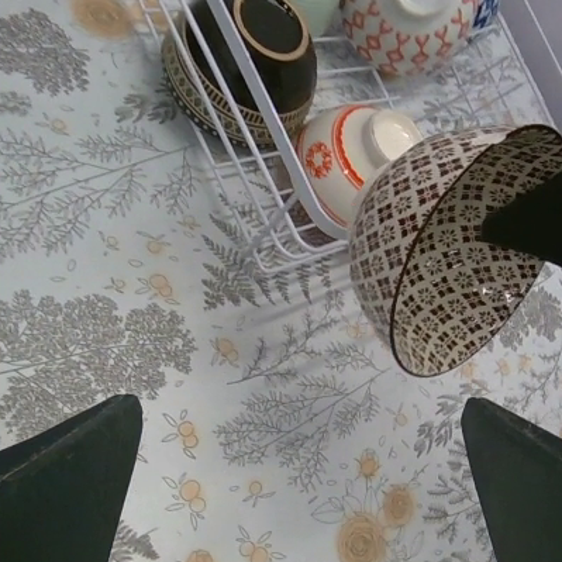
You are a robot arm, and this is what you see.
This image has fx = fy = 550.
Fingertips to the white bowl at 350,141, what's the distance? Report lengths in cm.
approximately 28.1 centimeters

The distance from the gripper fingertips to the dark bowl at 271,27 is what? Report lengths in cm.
approximately 29.8 centimeters

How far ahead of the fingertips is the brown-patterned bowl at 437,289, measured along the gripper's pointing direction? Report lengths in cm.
approximately 12.2 centimeters

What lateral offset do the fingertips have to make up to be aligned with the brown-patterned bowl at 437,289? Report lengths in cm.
6.8 centimeters right

